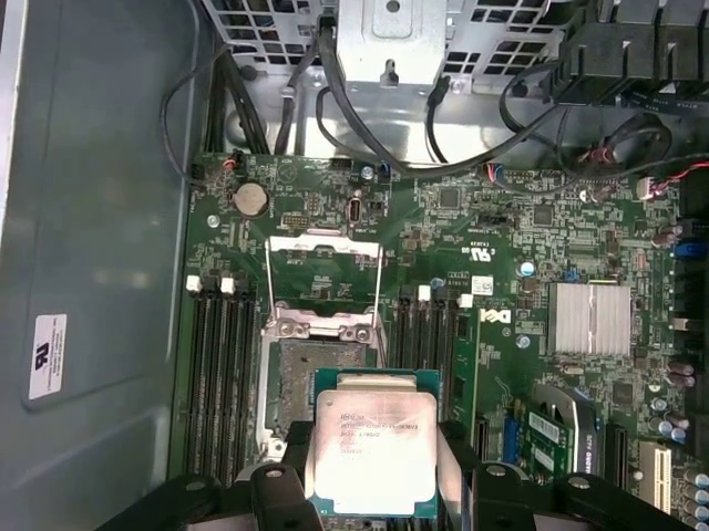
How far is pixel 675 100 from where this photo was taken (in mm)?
197

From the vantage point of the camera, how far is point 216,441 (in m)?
0.265

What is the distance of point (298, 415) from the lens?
10.33 inches

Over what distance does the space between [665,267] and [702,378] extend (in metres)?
0.067

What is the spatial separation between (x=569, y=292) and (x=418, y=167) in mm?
116

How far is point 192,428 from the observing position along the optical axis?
0.863 ft

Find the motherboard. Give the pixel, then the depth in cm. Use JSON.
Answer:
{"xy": [487, 221], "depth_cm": 26.8}

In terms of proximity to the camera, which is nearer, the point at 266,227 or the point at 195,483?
the point at 195,483

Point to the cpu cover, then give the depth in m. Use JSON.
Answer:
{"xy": [324, 247], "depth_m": 0.272}

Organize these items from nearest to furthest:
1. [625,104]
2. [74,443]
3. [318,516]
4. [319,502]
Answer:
[318,516]
[319,502]
[74,443]
[625,104]

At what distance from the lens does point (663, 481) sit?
0.246 m

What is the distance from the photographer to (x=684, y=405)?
0.260m

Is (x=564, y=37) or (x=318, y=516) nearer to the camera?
(x=318, y=516)

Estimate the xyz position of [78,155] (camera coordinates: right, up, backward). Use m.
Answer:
(-0.103, 0.043, -0.163)

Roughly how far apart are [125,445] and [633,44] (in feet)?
1.027

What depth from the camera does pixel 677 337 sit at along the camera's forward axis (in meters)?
0.262

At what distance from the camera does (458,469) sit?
0.393ft

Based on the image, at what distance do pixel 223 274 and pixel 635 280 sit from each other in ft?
0.828

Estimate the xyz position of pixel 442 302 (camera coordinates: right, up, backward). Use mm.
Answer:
(53, -19, -257)
